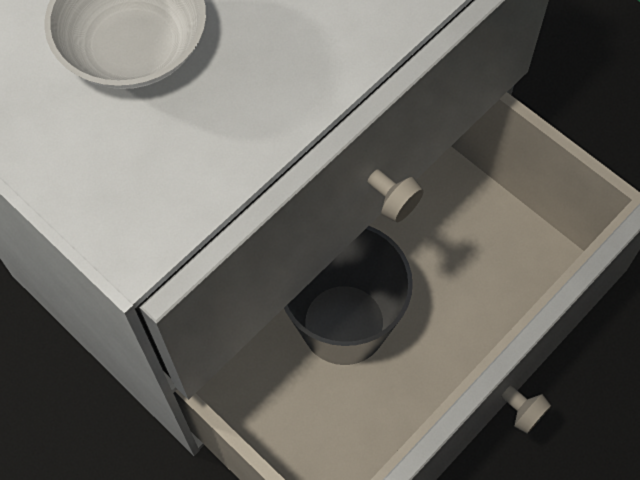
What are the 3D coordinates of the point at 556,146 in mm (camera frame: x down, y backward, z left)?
(-65, -752, -164)

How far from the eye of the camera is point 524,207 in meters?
0.844

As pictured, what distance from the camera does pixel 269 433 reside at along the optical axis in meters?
0.771

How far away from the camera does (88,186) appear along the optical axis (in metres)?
0.544

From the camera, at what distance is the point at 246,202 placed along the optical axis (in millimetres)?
541

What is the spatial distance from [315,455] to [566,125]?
0.340m

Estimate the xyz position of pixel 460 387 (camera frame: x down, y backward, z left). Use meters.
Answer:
(0.092, -0.676, -0.087)

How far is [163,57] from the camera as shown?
0.571m

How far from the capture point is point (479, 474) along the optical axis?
2.513 ft

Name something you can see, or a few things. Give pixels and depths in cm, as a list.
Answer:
- cup (354, 300): 80.8 cm

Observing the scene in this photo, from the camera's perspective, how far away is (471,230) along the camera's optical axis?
32.91 inches

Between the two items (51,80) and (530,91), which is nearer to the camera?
(51,80)

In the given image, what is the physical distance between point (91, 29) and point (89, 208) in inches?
4.08

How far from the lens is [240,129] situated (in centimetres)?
55.7

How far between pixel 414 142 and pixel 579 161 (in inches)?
6.19

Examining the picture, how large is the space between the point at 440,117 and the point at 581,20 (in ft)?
1.097

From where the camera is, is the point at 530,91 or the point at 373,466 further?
the point at 530,91
